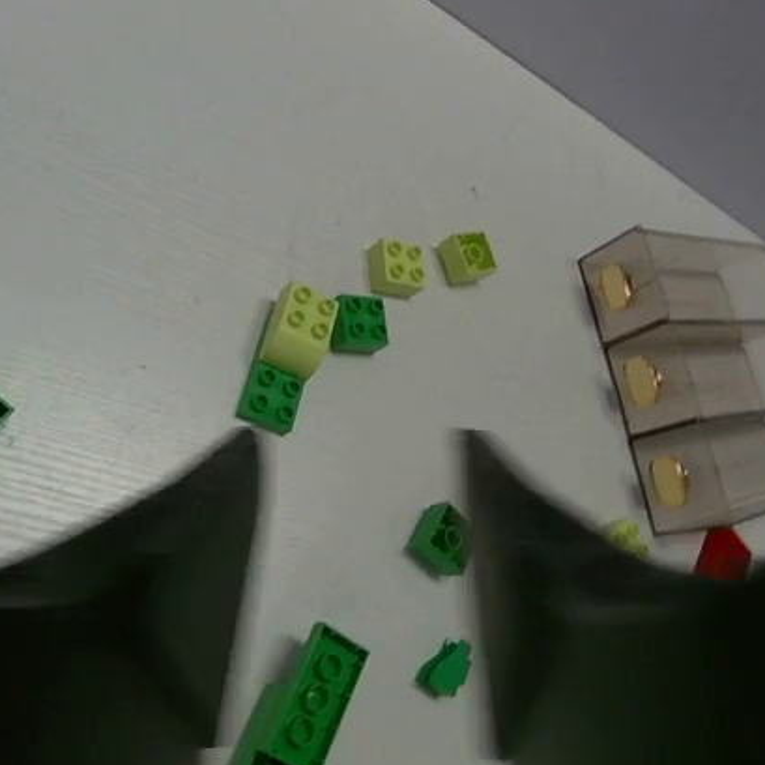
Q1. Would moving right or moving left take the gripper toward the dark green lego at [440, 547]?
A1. Right.

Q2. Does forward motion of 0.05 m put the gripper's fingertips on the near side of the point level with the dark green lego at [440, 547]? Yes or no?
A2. Yes.

